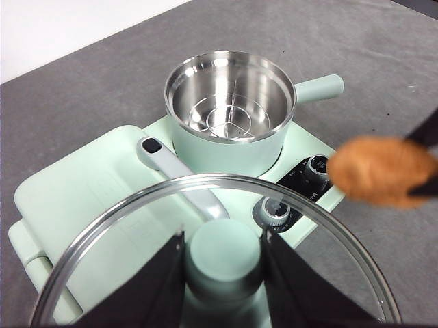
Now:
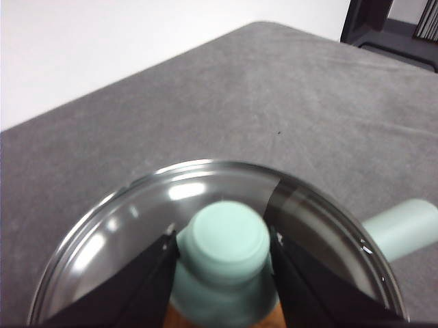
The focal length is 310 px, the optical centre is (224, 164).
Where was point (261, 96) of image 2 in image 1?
[275, 25]
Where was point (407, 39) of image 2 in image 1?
out of view
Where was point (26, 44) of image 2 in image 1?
out of view
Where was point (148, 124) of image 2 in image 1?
[193, 40]
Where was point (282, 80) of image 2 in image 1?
[294, 13]
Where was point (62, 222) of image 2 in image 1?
[146, 93]
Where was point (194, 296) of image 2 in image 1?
moved
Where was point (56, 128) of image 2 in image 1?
[134, 40]
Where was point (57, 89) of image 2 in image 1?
[133, 12]
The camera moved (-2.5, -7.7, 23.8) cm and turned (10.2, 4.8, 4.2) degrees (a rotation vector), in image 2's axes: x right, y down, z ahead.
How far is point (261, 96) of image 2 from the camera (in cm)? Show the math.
In image 1: (275, 25)
Lens distortion: small
Without the rotation = (275, 25) rotated by (-10.2, -4.8, -4.2) degrees = (239, 86)
Disparity in x = 239 − 261 = -22 px
Pixels from centre = 239 − 224 = 15 px
Depth = (focal length × move right − pixels from centre × move ahead) / disparity = (310 × (-2.5) − 15 × 23.8) / (-22) = (-775 − 357) / (-22) = -1132 / (-22) = 51.5 cm
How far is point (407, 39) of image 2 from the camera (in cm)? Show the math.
In image 1: out of view, so can't triangulate
Depth ≈ 272.5 cm
